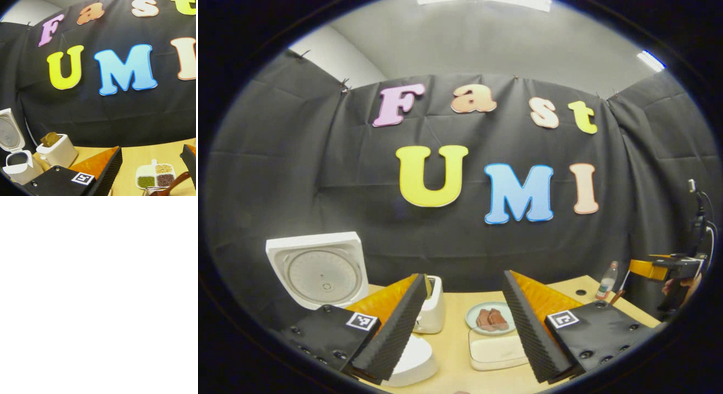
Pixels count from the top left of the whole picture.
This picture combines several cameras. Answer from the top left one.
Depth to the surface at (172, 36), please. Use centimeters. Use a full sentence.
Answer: The camera sees the surface at (172, 36) at a depth of 53.1 centimeters.
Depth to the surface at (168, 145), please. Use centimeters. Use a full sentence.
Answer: The camera sees the surface at (168, 145) at a depth of 50.4 centimeters.
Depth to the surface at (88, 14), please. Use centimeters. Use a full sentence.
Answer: The camera sees the surface at (88, 14) at a depth of 72.4 centimeters.
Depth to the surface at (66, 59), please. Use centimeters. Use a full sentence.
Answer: The camera sees the surface at (66, 59) at a depth of 78.6 centimeters.
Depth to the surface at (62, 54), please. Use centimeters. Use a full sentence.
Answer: The camera sees the surface at (62, 54) at a depth of 79.5 centimeters.
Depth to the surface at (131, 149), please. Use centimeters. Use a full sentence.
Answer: The camera sees the surface at (131, 149) at a depth of 59.5 centimeters.
